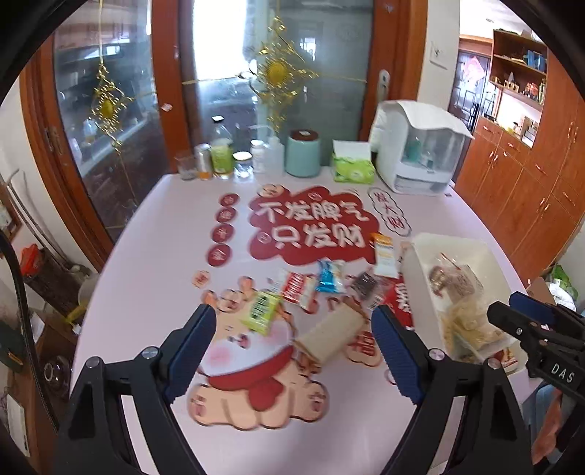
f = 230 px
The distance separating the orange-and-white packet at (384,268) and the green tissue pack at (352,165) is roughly 0.366 m.
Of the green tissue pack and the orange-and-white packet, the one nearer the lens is the orange-and-white packet.
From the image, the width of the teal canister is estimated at 0.102 m.
